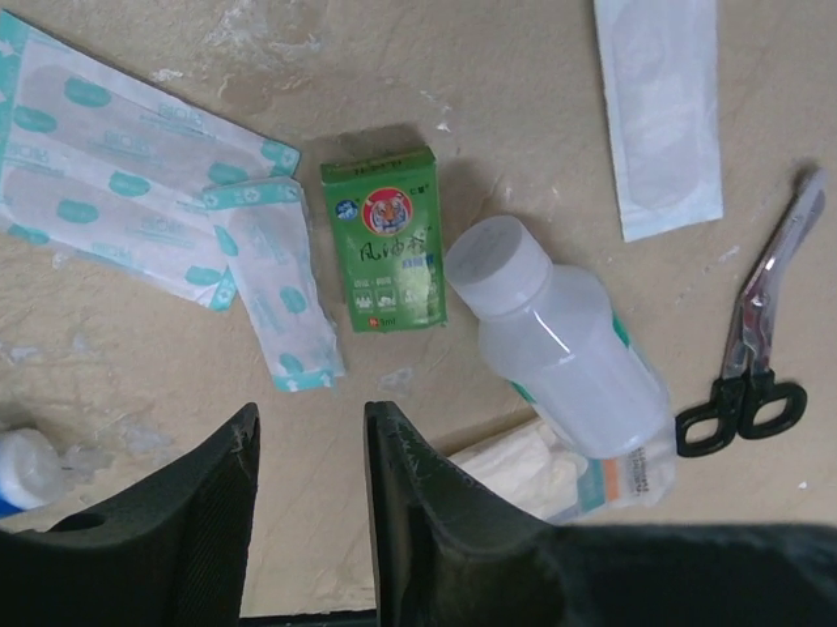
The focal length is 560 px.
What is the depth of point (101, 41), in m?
0.15
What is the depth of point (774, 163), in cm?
19.5
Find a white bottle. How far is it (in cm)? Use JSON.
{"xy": [553, 338], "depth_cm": 17.5}
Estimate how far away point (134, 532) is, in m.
0.07
